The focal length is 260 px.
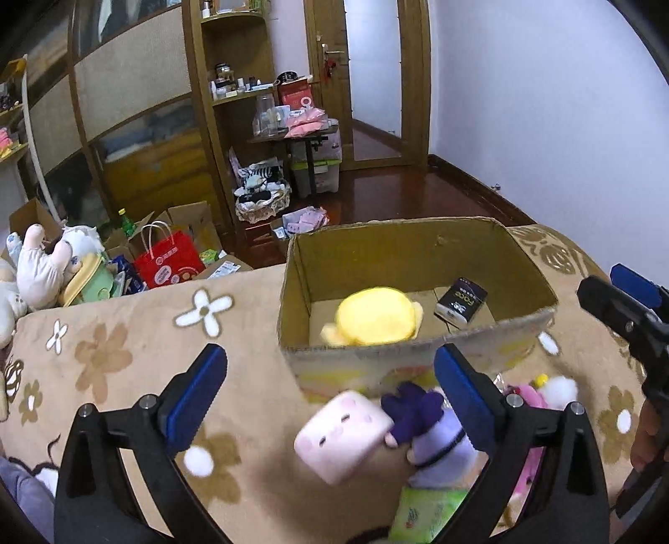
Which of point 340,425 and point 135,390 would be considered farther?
point 135,390

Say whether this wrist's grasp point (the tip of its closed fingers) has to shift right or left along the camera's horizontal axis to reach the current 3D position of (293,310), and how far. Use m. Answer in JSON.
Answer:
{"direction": "left", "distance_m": 0.033}

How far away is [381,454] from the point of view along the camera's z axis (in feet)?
0.624

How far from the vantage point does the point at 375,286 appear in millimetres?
321

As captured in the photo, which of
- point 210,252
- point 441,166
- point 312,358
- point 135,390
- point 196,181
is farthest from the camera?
point 441,166

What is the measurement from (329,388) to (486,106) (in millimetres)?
1744

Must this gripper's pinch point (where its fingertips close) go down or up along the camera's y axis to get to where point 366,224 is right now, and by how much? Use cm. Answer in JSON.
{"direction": "up", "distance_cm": 8.6}

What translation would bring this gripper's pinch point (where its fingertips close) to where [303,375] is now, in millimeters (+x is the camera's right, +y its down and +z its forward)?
(-21, 44, 57)

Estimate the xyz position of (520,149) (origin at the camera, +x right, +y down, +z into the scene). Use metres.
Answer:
(1.047, -0.684, 1.015)

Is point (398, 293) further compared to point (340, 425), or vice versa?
point (398, 293)

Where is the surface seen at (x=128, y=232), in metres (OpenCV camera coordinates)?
(-0.867, -0.173, 0.847)

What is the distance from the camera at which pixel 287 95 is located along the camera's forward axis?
125.7 cm

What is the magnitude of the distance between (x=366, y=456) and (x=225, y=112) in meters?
1.383

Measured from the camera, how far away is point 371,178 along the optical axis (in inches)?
69.21

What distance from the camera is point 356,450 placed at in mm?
156

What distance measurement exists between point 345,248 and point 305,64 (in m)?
1.642

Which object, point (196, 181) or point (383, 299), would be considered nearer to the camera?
point (383, 299)

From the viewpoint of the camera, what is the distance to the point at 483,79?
3.401 ft

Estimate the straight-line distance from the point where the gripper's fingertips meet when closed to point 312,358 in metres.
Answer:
0.047

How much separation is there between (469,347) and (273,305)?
24.6cm

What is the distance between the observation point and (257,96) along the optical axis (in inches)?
35.68

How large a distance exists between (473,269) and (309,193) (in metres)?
1.310

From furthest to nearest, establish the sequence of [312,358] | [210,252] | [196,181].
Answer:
1. [196,181]
2. [210,252]
3. [312,358]

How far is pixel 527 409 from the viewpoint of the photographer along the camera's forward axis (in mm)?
55

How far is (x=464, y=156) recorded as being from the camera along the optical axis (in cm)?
152.6

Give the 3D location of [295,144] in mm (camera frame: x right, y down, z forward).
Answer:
(-198, -721, 1310)

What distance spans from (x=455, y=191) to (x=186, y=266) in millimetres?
1684
